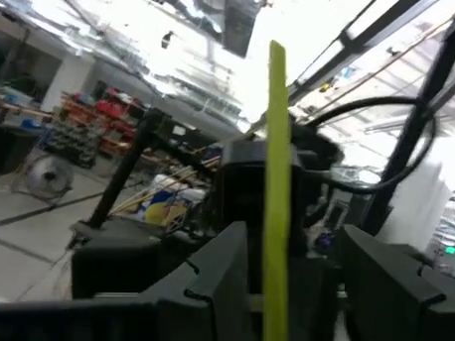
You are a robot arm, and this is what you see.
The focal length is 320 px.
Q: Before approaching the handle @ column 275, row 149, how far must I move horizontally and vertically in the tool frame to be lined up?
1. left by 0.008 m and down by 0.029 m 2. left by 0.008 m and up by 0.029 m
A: 2. left by 0.008 m and up by 0.029 m
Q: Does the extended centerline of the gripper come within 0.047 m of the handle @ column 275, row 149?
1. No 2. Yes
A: 2. Yes
